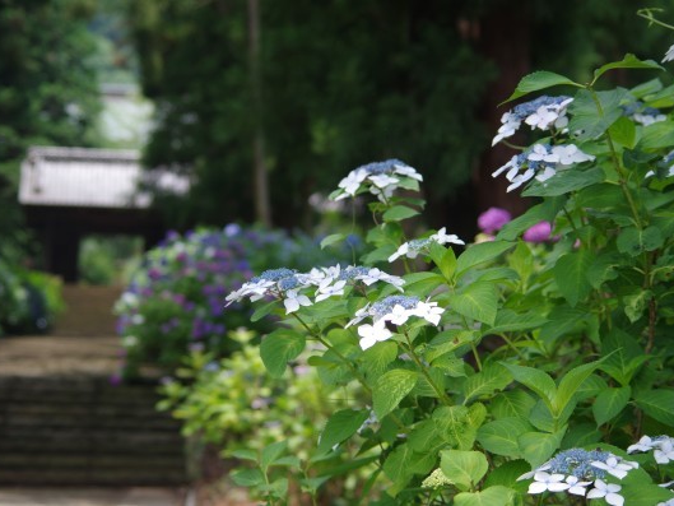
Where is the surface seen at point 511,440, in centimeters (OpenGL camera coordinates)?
(30, -32, -185)

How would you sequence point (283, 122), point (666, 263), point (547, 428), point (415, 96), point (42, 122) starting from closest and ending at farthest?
point (547, 428) → point (666, 263) → point (415, 96) → point (283, 122) → point (42, 122)

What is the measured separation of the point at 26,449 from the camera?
7829mm

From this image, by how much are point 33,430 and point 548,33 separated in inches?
199

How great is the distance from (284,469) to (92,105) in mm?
27365

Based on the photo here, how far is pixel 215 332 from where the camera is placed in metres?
8.81

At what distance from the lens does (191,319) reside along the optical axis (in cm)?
899

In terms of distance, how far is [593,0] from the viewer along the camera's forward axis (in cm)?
796

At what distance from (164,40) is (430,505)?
63.0 feet

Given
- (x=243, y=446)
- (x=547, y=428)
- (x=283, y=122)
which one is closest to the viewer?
(x=547, y=428)

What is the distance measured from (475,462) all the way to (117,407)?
6.88 m

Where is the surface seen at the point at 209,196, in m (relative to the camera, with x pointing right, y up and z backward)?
(-2.30, 1.01, -19.61)

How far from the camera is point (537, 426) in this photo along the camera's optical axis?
1800 mm

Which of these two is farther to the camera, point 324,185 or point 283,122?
point 283,122

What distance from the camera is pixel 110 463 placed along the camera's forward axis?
7.60m

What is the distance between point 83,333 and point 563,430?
727 inches

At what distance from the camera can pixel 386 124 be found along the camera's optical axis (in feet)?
28.1

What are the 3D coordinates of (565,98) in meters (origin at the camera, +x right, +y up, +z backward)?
(0.46, 0.31, -2.20)

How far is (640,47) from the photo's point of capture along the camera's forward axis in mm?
10030

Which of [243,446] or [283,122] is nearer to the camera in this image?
[243,446]

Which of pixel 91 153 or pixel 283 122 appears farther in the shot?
pixel 91 153

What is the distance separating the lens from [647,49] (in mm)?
10201

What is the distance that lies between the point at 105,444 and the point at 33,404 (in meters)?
0.96
